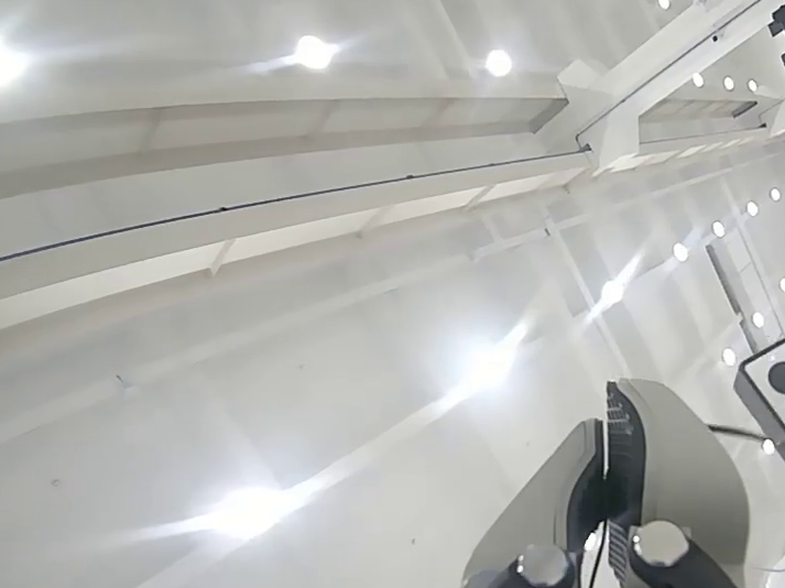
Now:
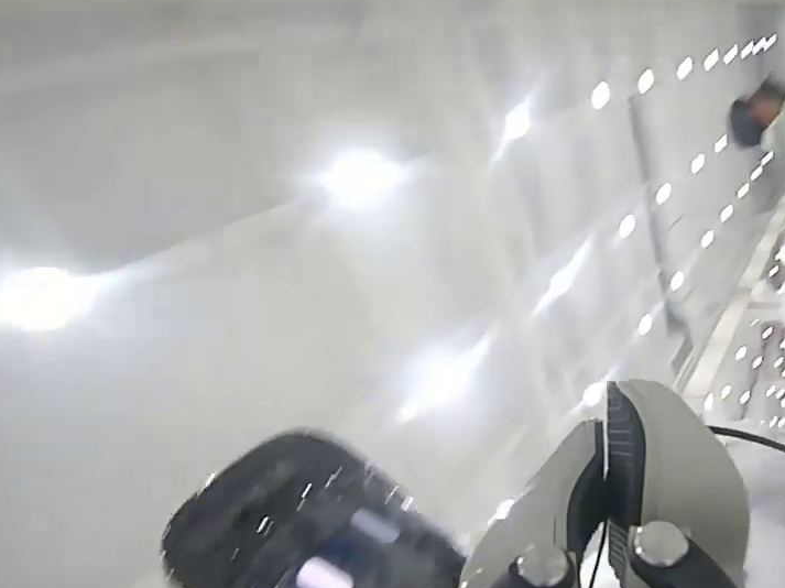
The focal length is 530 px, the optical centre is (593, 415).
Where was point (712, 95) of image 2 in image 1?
[782, 226]
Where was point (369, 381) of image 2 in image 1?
hidden
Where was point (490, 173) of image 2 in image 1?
[595, 338]
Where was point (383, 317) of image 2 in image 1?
[520, 480]
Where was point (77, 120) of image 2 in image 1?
[277, 366]
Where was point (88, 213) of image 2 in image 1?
[287, 434]
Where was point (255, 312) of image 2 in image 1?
[415, 492]
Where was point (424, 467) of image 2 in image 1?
out of view
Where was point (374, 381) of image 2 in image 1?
hidden
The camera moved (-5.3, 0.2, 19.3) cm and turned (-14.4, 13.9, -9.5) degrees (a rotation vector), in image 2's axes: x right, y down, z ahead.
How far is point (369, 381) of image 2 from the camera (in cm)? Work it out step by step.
In image 1: hidden, so can't triangulate
Estimated depth ≈ 405.6 cm
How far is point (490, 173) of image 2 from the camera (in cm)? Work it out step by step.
In image 1: (595, 338)
Lens distortion: small
With the camera's turn undone = (595, 338) rotated by (14.4, -13.9, 9.5) degrees = (485, 180)
Disparity in y = 180 - 173 = 7 px, too small to triangulate
Estimated depth ≈ 449.8 cm
